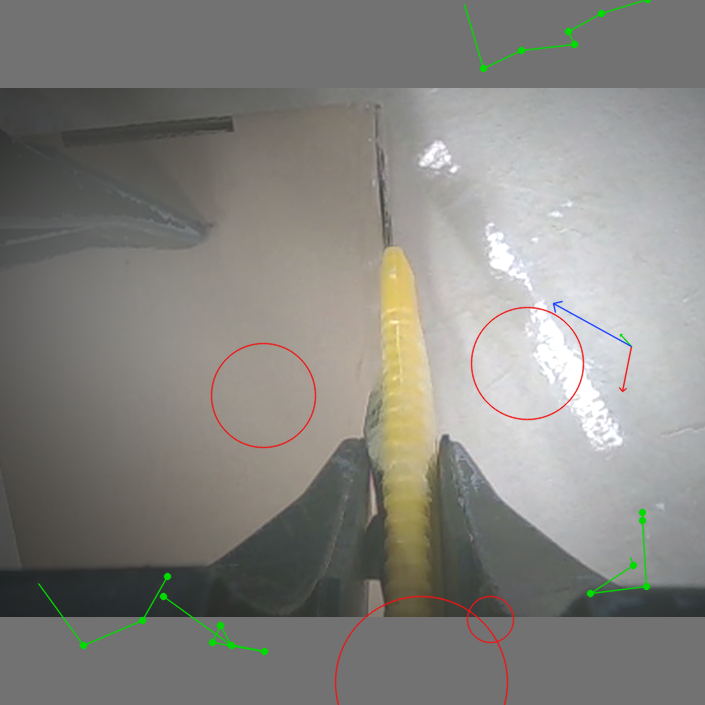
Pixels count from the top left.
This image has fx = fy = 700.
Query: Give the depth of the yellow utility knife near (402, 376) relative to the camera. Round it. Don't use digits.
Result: fourteen centimetres
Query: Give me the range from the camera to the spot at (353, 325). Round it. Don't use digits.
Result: twenty centimetres
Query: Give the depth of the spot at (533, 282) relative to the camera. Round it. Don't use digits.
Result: twenty-three centimetres
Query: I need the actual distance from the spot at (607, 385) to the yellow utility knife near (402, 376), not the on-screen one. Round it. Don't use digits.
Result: twelve centimetres
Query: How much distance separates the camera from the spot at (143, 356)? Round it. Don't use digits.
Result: twenty-two centimetres
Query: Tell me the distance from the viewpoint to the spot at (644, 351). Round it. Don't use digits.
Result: twenty-three centimetres
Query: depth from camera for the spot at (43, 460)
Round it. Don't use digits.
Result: twenty-three centimetres
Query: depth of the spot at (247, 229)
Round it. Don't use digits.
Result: twenty centimetres
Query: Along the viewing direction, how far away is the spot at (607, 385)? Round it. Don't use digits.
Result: twenty-three centimetres
